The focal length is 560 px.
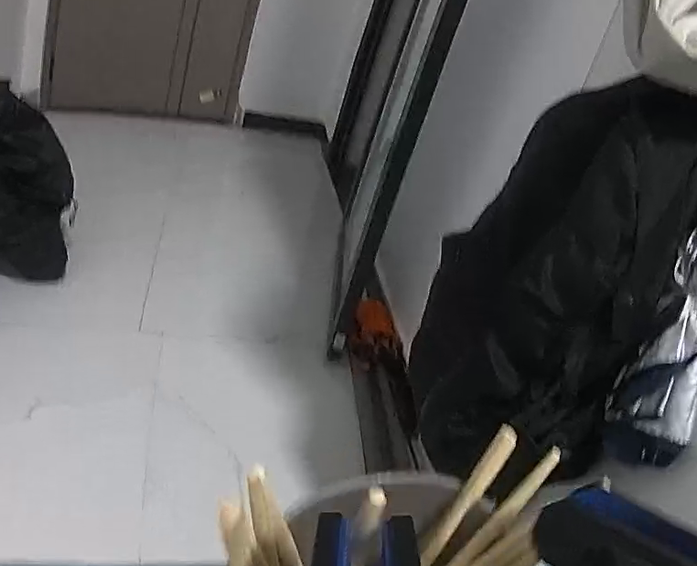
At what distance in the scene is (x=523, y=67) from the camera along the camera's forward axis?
0.823 m

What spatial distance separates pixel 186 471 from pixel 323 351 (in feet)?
1.418

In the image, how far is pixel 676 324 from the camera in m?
0.400

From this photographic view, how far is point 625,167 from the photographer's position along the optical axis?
0.398 m

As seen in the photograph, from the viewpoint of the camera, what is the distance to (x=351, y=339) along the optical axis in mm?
1149

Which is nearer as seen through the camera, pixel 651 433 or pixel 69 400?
pixel 651 433

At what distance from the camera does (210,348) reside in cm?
111.5

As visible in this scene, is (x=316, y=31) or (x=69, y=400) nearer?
(x=69, y=400)

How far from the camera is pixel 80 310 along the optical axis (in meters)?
1.114

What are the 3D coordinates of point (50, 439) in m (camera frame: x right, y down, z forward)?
(-0.498, 0.238, 0.819)

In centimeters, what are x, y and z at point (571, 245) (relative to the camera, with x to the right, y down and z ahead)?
(17.3, -3.4, 42.1)

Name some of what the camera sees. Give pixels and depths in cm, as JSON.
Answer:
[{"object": "chopsticks", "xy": [498, 521], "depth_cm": 17.4}]

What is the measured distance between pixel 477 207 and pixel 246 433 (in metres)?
0.556

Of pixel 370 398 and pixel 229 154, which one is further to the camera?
pixel 229 154

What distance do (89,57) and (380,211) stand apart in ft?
5.832

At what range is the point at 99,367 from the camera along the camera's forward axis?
0.992 meters

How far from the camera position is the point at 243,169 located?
6.398ft

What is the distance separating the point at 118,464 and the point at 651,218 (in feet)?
2.670
